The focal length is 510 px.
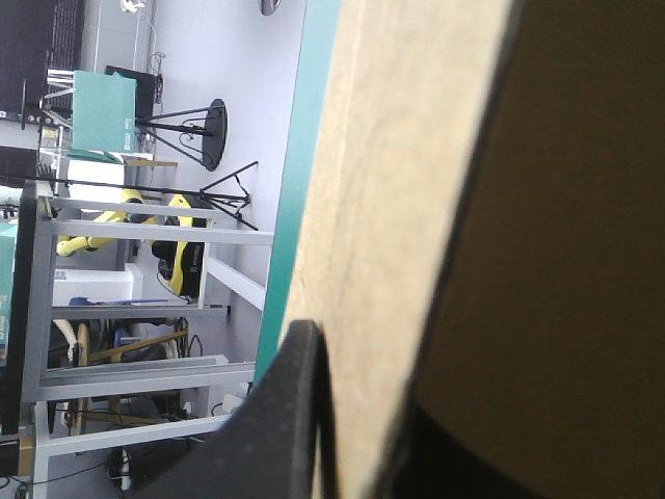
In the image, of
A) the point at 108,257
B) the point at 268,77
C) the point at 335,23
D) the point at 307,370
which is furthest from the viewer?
the point at 108,257

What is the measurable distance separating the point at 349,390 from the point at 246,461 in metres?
0.023

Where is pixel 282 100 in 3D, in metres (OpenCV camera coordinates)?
(-0.196, -0.525, 2.181)

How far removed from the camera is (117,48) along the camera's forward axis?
414.2 cm

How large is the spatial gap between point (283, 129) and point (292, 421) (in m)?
2.152

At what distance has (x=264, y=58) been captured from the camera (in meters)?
2.324

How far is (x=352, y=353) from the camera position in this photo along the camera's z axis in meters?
0.086

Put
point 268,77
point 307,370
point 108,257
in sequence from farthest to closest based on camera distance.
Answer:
point 108,257
point 268,77
point 307,370

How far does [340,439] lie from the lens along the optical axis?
8.2cm

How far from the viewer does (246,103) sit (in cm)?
246.8

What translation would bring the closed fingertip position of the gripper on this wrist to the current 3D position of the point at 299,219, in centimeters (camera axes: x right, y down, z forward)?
(-2.6, -3.5, 31.1)

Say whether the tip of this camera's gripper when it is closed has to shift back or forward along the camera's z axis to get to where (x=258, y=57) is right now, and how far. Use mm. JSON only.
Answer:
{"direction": "forward", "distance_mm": 2256}

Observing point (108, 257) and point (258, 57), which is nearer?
point (258, 57)

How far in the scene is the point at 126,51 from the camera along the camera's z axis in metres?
4.176

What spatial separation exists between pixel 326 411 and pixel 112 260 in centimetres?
436.9

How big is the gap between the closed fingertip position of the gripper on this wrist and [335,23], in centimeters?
32.6

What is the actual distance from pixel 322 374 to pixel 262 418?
0.072 feet

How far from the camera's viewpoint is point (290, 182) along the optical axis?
1.456ft

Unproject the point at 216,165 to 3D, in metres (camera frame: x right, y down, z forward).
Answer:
(-0.602, -0.314, 2.771)

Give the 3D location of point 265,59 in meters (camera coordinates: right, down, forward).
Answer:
(-0.282, -0.738, 2.313)

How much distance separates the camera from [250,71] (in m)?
2.435

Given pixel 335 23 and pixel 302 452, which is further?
pixel 335 23

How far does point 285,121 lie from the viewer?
216.0 centimetres

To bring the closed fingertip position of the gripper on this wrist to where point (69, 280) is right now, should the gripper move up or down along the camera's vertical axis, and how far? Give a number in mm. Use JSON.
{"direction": "down", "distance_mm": 379}

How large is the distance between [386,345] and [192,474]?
0.030 m

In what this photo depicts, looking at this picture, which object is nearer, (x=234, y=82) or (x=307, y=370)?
(x=307, y=370)

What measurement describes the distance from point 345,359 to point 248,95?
2.474 meters
